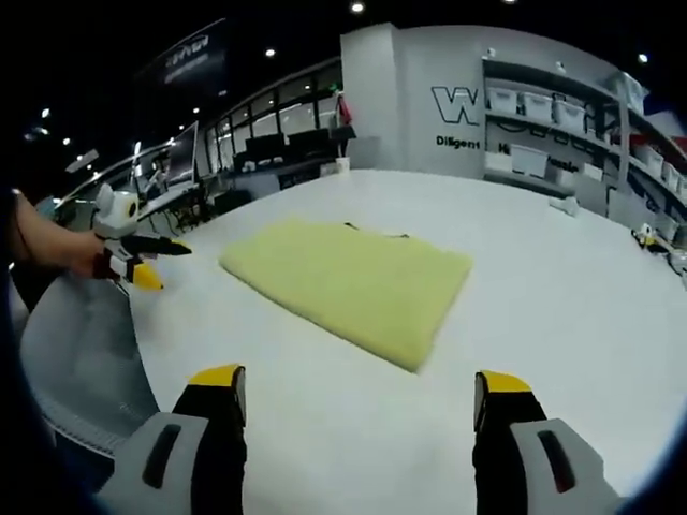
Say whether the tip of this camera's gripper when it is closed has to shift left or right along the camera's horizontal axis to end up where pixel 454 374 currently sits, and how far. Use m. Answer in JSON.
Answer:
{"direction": "right", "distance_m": 0.072}

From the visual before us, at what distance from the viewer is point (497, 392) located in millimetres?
71

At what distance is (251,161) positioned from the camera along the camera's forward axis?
7.908 feet

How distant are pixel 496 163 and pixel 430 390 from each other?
2116 millimetres

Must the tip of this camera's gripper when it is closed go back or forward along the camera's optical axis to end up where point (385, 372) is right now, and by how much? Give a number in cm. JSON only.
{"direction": "forward", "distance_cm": 4.9}

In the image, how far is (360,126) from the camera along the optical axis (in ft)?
7.818

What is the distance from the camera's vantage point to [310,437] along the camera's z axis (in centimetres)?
13.0

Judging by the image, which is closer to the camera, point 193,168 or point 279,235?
point 279,235

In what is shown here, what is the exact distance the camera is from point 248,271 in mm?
331

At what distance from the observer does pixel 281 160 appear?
2.563m

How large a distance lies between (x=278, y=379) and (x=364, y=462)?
0.337 feet

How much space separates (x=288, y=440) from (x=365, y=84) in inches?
119.34

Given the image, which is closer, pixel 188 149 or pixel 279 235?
pixel 279 235

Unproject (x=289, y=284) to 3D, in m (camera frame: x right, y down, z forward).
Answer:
(-0.089, 0.021, 0.294)

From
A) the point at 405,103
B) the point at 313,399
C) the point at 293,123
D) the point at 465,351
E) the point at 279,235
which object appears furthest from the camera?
the point at 293,123

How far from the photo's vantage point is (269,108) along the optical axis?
374.8 centimetres

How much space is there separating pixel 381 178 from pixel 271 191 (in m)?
1.768

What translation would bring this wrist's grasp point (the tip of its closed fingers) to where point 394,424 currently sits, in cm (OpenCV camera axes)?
(1.7, 5.8, 0.8)

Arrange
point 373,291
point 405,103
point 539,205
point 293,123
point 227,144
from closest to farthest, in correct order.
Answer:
point 373,291, point 539,205, point 405,103, point 293,123, point 227,144

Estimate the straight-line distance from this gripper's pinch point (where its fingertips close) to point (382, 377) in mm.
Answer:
58

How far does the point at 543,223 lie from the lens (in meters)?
0.440

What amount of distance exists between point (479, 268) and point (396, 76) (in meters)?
2.716

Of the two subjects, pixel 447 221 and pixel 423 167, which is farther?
pixel 423 167

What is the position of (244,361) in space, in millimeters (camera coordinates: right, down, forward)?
(-110, 91, 191)

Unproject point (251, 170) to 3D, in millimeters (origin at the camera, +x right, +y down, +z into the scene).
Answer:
(-1272, -1207, 2383)

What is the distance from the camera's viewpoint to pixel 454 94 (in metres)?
1.832

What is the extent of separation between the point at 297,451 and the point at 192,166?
858 mm
